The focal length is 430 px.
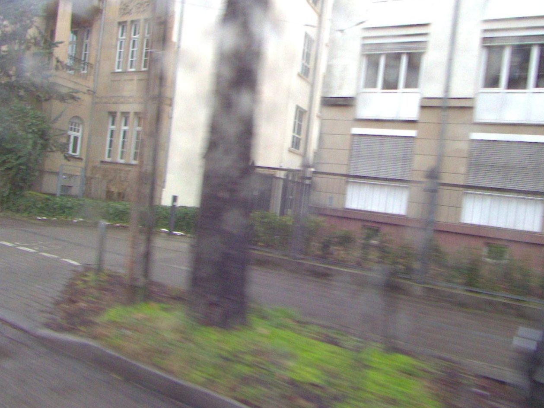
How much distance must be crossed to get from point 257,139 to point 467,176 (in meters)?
9.95

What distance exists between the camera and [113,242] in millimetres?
10149

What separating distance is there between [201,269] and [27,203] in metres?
8.59

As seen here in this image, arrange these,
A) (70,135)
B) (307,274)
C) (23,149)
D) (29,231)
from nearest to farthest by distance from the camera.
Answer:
(307,274) → (29,231) → (23,149) → (70,135)

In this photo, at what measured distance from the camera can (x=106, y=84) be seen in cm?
2044

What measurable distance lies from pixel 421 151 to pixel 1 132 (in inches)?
485

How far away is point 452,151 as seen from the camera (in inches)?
498

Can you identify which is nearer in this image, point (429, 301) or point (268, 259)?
point (429, 301)

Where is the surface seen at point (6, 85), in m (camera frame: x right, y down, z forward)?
(-10.63, -4.57, 17.91)

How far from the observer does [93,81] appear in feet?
68.4

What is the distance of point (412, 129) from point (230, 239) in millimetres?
10552

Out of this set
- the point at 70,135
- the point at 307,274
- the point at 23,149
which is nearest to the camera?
the point at 307,274

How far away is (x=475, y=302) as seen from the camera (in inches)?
268

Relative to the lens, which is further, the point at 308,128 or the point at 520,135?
the point at 308,128

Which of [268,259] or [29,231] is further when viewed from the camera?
[29,231]

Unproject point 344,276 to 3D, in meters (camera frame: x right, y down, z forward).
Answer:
(1.37, 1.32, 7.93)

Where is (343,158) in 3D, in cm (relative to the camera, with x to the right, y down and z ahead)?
(245, -149, 1436)

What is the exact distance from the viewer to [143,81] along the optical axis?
4.74 m

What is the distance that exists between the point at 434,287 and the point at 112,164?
16458mm

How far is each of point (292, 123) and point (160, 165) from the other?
60.6ft

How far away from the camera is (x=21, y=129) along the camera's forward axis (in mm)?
12900

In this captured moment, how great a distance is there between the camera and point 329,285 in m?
7.68

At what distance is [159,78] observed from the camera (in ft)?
16.3
